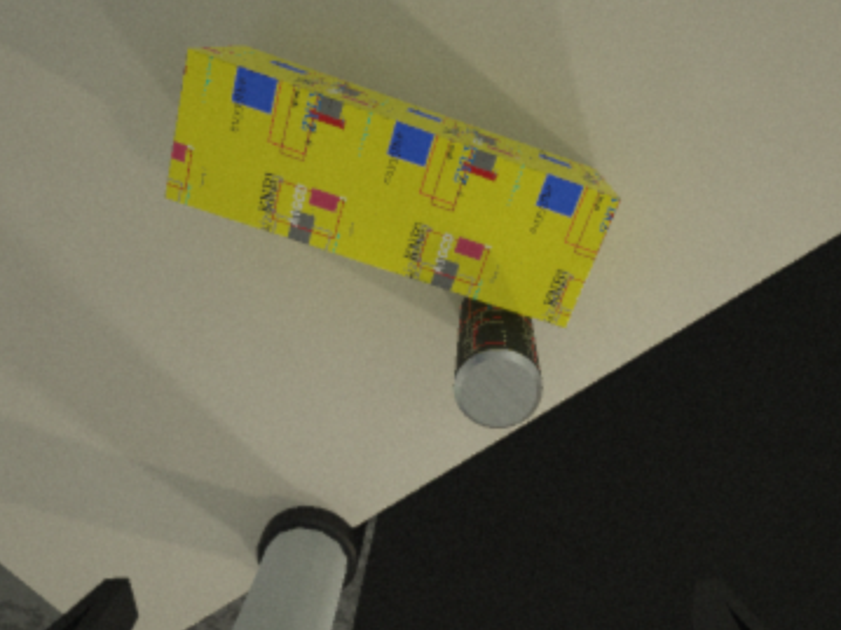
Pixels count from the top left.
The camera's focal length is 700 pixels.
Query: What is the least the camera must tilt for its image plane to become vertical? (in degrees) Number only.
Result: 68
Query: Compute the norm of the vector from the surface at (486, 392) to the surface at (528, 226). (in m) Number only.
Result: 0.10
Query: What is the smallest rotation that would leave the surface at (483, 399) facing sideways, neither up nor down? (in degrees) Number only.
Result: 90
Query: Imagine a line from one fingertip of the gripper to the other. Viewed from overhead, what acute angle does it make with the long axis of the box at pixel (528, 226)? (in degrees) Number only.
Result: 19
